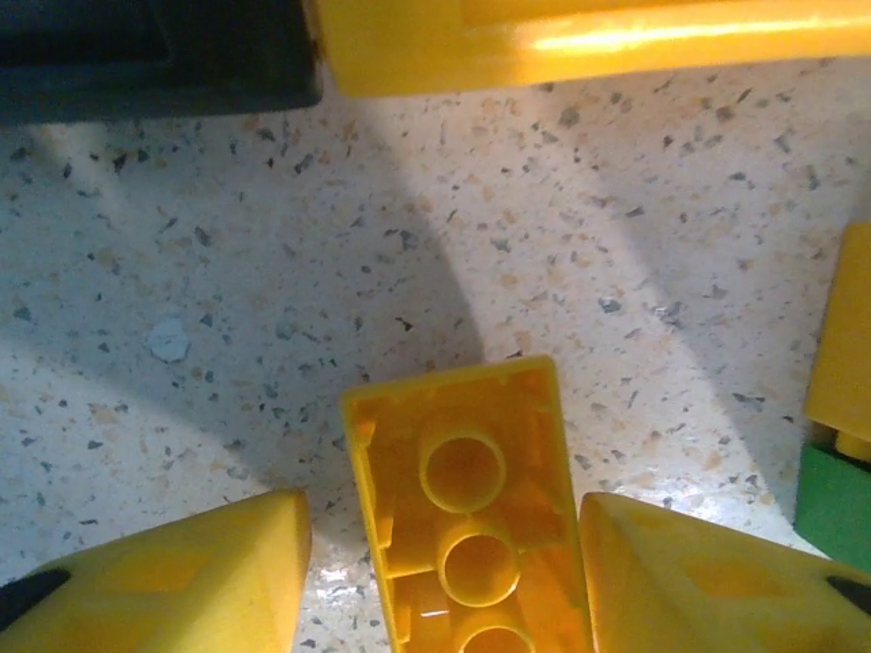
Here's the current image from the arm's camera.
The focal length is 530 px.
* **hand-frame displacement to the yellow lego:** right by 0.4 centimetres / up by 1.1 centimetres / back by 0.7 centimetres
